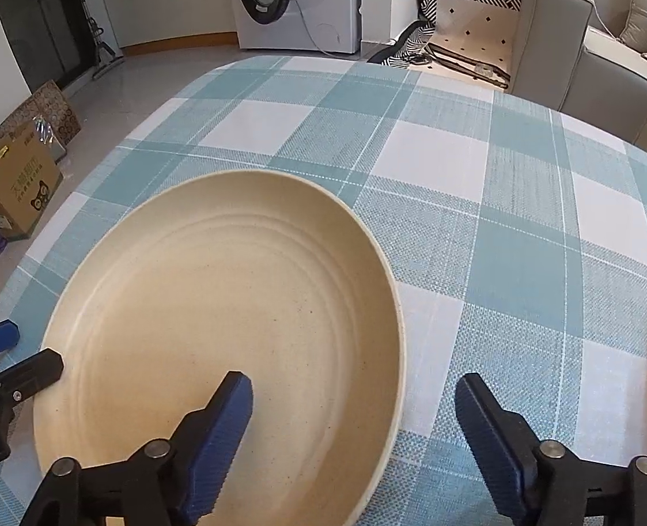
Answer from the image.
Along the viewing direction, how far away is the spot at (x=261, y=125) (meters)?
Approx. 0.277 m
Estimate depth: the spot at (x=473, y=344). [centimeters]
Approx. 15.6 cm
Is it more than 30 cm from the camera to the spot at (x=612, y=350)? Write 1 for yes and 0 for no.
0
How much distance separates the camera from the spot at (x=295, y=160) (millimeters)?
Approx. 245 mm
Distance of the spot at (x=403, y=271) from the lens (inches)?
Approx. 7.2 in
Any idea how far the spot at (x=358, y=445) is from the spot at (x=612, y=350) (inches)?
Approx. 5.9 in
